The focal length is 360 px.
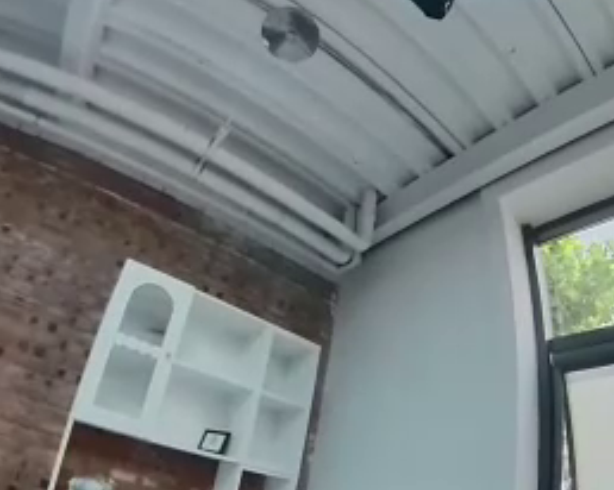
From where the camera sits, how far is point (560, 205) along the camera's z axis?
170.3cm

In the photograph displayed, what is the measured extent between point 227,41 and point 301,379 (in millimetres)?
1641

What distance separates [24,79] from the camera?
140.7 centimetres

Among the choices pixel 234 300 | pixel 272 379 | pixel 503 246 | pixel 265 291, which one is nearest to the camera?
pixel 503 246

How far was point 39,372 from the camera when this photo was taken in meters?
1.14

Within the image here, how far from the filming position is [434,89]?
1.73 m

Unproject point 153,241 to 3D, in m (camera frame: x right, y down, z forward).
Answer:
(-0.766, -0.045, 1.743)

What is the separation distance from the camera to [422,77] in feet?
5.55

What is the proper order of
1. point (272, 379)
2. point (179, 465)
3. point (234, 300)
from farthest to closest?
point (234, 300)
point (272, 379)
point (179, 465)

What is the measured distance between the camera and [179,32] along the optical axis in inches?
63.14

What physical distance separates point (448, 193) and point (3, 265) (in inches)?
84.12

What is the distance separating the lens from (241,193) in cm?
184.3

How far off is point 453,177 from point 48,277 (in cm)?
199.7

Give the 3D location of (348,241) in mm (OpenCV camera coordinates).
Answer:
(225, -22, 1998)

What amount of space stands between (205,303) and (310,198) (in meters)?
1.07

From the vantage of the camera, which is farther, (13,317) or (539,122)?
(539,122)

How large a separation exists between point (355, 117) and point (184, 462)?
1.89 meters

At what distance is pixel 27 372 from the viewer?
3.633 ft

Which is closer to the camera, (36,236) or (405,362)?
(36,236)

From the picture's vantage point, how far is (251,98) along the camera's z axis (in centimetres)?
185.2

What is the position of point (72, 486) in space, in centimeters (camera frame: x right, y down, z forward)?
(-81.1, 79.3, 87.4)

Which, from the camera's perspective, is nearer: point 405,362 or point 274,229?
point 405,362

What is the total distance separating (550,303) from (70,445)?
223.9cm
